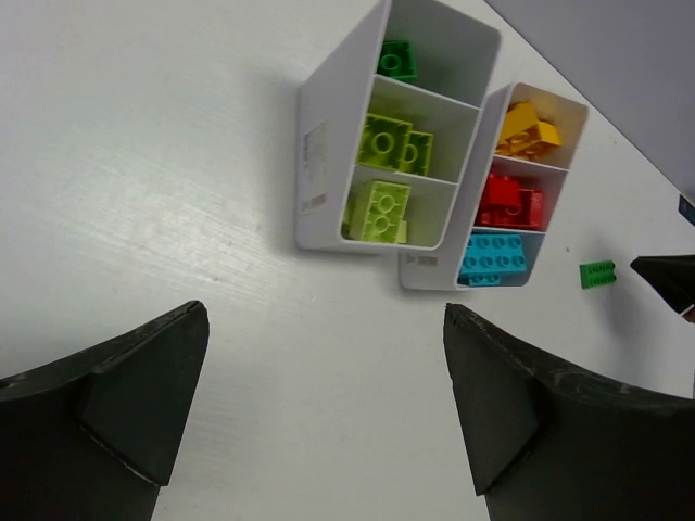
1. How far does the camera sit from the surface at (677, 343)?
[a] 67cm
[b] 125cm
[a] 67cm
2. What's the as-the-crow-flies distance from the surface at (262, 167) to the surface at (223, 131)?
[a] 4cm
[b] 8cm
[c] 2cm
[a] 4cm
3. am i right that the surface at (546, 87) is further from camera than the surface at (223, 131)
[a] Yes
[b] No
[a] Yes
